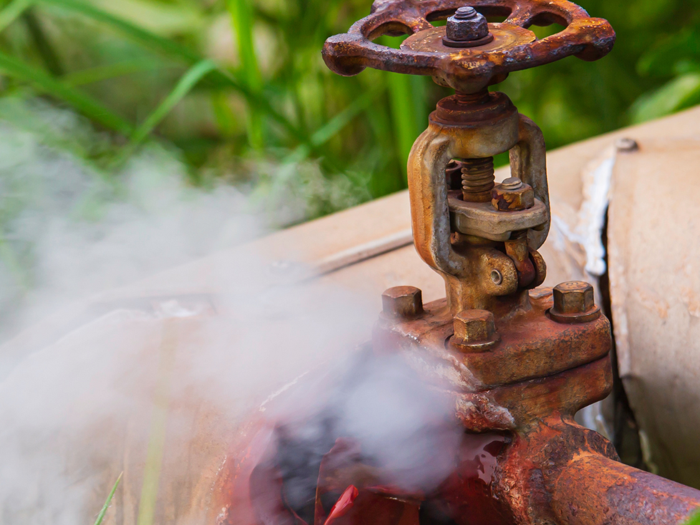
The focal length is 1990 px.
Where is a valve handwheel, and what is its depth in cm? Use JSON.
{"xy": [470, 36], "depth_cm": 69.1}
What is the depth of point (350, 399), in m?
0.755
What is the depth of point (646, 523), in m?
0.682
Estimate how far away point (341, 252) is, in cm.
84.4
